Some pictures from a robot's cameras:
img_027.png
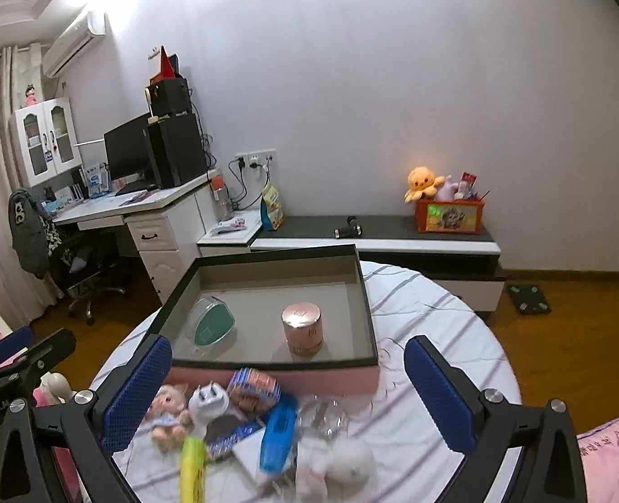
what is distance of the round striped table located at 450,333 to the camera 0.317 m
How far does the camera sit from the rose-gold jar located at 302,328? 0.297 m
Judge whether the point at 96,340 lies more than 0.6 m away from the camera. yes
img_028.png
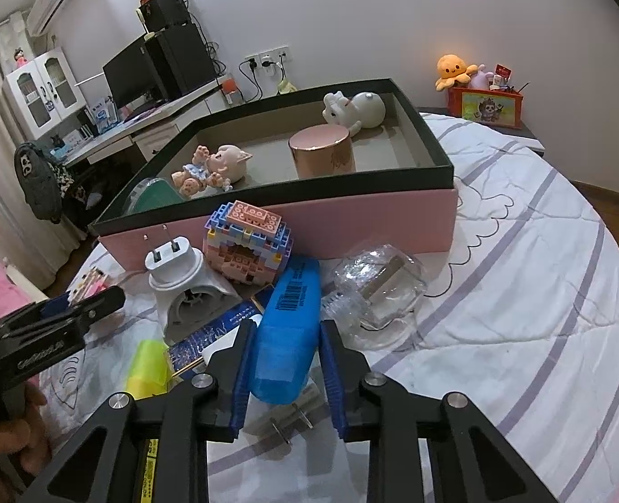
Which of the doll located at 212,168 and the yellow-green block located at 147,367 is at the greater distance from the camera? the doll
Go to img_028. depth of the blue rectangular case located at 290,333 0.107 m
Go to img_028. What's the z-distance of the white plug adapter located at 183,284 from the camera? 0.140 m
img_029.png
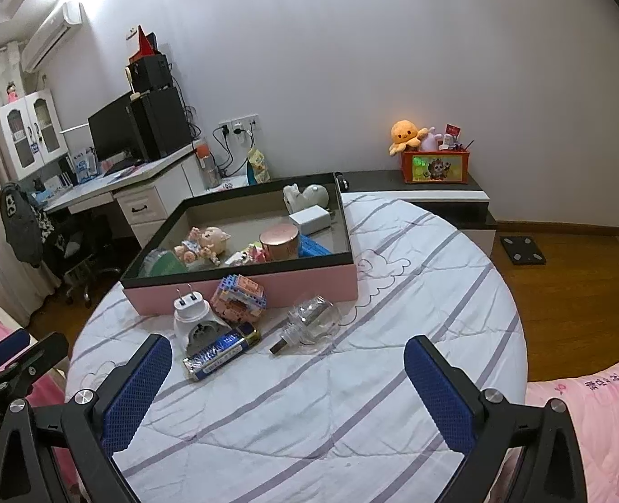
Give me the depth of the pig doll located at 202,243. 0.369 m
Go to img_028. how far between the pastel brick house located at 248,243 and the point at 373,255 0.069 m
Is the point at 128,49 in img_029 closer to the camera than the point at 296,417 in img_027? no
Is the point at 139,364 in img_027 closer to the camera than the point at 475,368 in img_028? yes
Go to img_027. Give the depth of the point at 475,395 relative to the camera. 0.064 m
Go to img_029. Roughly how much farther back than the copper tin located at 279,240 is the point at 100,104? 1.082 m
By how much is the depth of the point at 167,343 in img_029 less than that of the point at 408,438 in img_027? 0.112 m
